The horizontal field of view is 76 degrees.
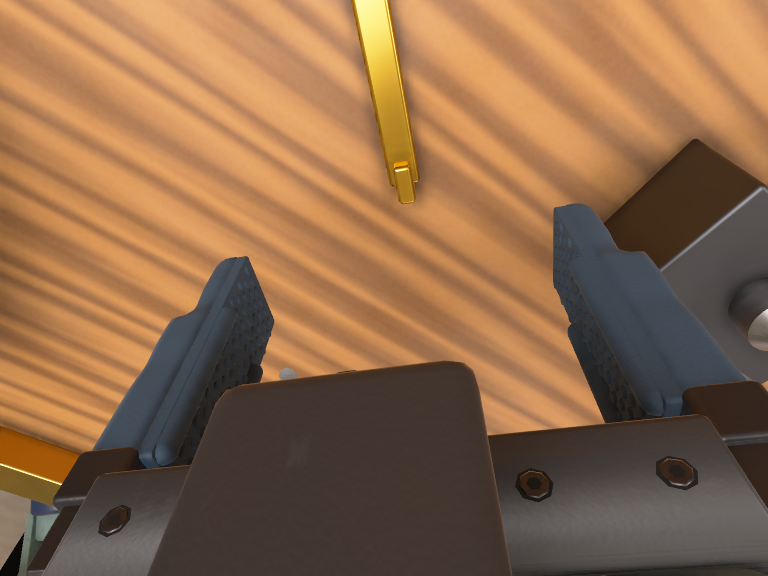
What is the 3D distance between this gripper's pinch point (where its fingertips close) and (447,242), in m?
0.089

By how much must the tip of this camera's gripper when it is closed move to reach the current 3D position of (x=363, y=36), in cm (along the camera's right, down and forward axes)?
(-1.4, -8.9, 2.6)

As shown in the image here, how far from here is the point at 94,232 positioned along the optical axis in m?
0.244

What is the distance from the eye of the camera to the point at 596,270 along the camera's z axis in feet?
0.378

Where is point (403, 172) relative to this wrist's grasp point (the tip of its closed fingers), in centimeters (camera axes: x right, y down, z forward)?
(0.3, -4.3, 5.1)

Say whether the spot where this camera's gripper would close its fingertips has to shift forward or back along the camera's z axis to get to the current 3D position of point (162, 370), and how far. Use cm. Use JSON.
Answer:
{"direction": "back", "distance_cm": 4.3}

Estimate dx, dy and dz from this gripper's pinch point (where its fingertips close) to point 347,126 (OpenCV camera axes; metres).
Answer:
(-0.021, -0.063, 0.051)

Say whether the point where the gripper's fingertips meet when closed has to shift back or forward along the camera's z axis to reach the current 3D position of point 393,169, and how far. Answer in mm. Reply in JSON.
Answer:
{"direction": "forward", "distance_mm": 51}

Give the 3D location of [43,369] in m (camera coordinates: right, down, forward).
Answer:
(-0.211, 0.050, 0.302)

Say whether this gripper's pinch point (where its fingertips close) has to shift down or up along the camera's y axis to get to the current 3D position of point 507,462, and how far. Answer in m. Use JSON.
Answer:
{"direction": "down", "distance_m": 0.030}

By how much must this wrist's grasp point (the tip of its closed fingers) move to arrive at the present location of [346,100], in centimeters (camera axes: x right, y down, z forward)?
(-2.1, -7.2, 4.5)

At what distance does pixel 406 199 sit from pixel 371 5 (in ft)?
0.249

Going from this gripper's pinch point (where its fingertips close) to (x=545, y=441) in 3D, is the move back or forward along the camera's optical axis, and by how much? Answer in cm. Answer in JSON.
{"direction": "back", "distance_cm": 8.9}

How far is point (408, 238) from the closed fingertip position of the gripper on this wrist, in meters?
0.085

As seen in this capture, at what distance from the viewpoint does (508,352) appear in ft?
0.927

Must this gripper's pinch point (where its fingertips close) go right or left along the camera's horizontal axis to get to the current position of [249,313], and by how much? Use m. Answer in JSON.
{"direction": "left", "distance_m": 0.047}

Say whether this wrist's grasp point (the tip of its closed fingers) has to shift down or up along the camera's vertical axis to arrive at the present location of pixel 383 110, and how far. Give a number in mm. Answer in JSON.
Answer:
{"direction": "up", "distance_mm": 67}

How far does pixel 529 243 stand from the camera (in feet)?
0.788
